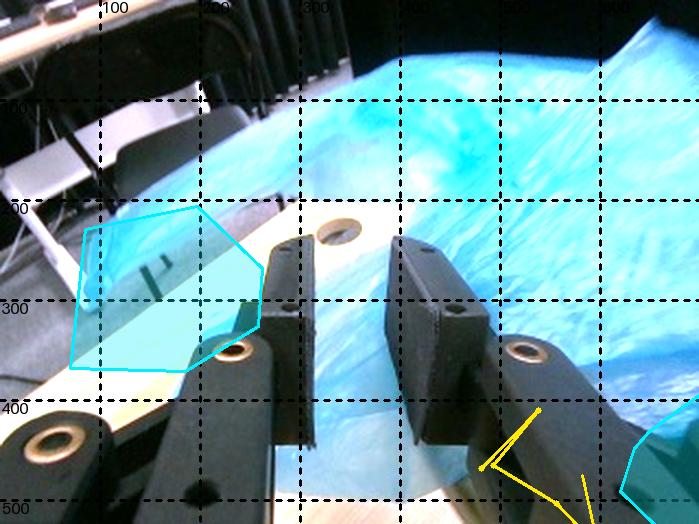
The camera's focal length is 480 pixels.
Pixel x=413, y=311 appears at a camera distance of 3 inches.
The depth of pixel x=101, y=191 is 41 inches.
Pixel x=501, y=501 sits 3 inches from the camera.
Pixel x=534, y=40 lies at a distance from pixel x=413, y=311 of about 50 inches.
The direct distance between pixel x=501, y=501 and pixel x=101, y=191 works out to 46 inches.
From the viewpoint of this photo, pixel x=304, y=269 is 4 inches away.
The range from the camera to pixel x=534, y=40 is 45 inches.
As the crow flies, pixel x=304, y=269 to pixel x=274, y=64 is 96 inches.
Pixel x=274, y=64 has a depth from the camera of 90 inches.
